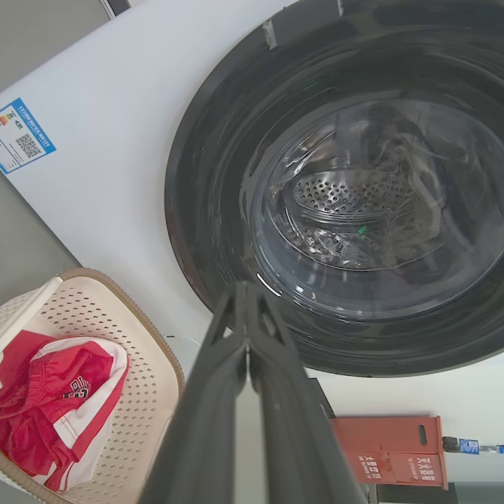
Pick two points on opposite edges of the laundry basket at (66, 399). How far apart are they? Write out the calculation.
Actual size ~ 24.8 cm
Endpoints: (0, 479), (140, 311)
Size in pixels = sqrt((140 - 0)**2 + (479 - 311)**2) = 219 px
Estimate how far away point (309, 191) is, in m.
0.45
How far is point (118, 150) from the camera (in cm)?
42.9
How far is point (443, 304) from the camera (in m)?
0.48
